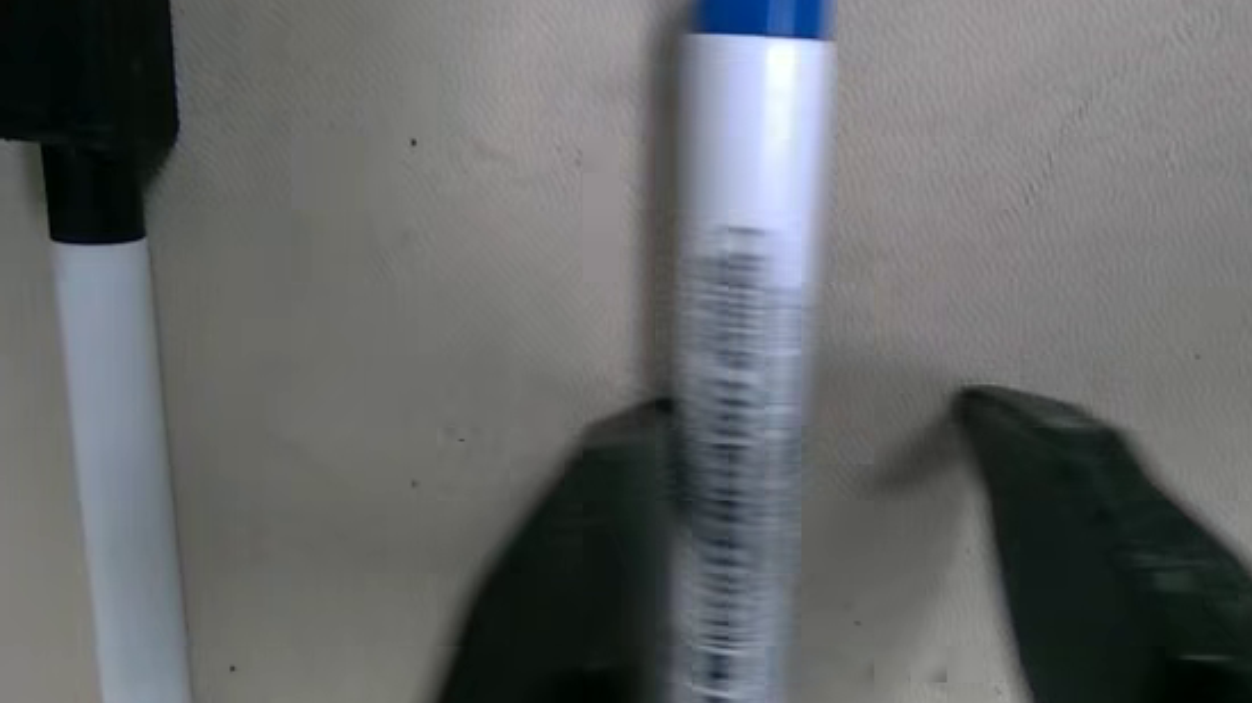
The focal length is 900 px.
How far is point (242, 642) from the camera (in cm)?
12.4
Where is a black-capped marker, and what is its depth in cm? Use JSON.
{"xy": [112, 433], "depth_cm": 11.0}
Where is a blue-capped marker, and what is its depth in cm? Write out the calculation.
Location: (747, 365)
Endpoints: (674, 388), (803, 396)
Span in pixels = √((803 - 674)² + (396 - 388)²) = 129 px
Real span ≈ 1.5 cm
Distance from the camera = focal length × real span / span in pixels = 900 × 1.5 / 129 = 10.5 cm
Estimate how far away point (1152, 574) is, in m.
0.07
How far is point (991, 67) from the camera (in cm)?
9.8
